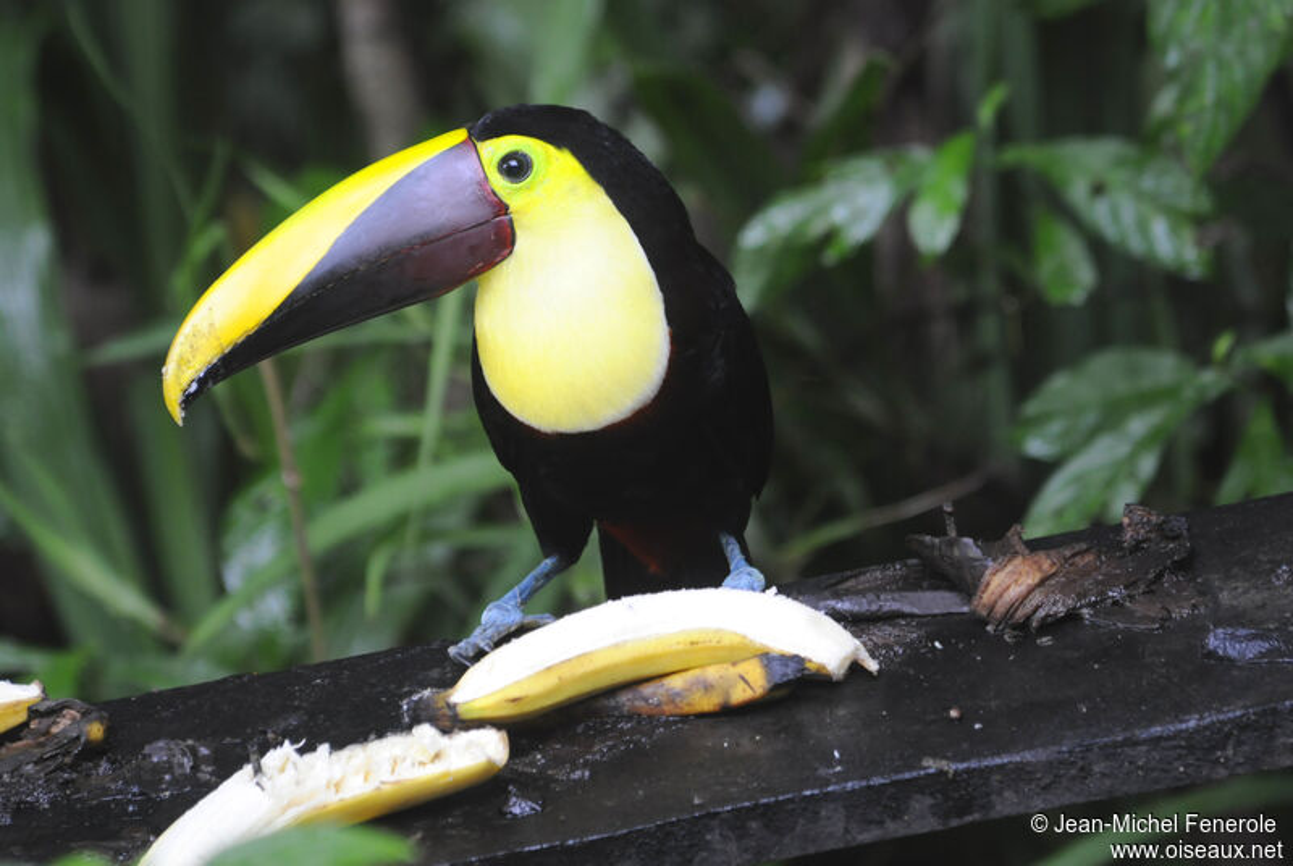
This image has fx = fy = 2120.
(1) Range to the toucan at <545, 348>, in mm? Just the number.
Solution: 890
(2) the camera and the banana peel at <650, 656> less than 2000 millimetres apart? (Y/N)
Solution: Y
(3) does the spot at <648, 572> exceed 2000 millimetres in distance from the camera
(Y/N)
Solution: N
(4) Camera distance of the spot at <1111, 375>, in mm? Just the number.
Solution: 1212
